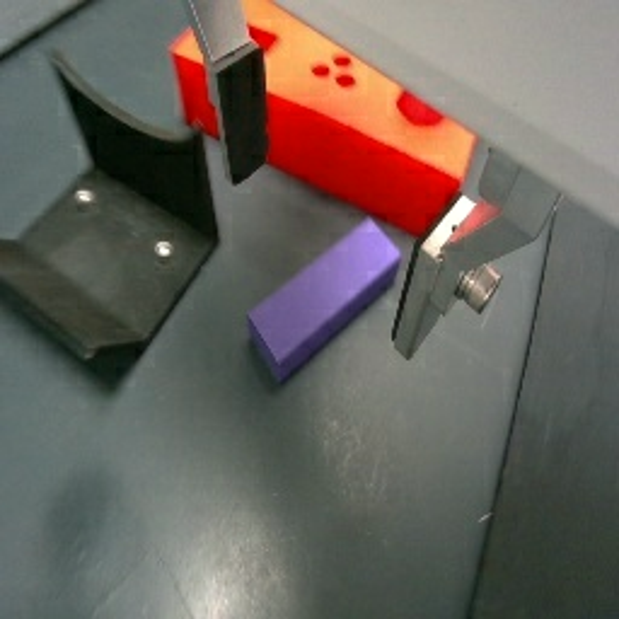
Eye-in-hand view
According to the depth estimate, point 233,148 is 17.4 centimeters from the camera.
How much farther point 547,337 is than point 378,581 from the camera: 4.6 centimeters.
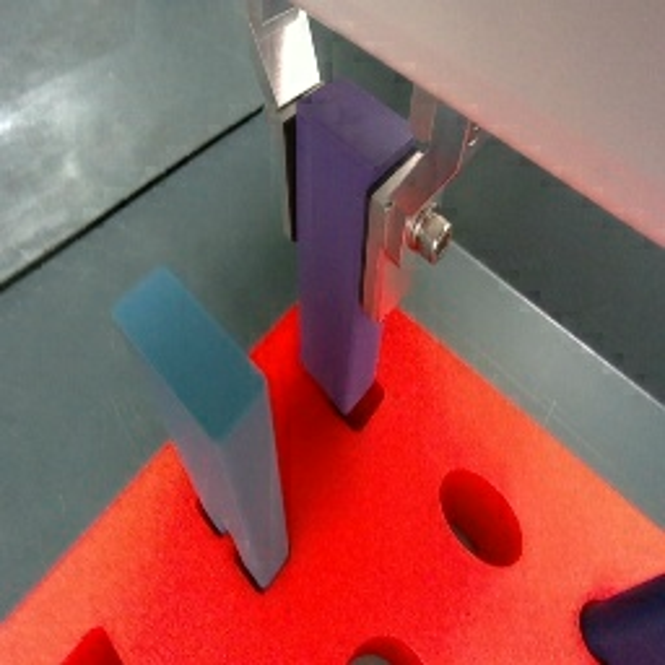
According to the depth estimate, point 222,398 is 8.6 centimeters from the camera.
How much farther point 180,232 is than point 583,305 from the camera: 4.8 centimeters.
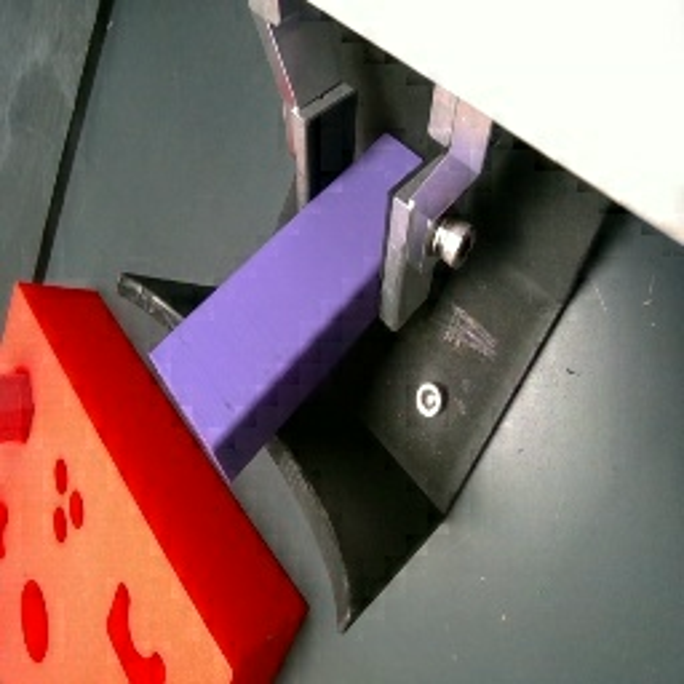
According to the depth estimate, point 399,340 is 16.7 centimeters from the camera.
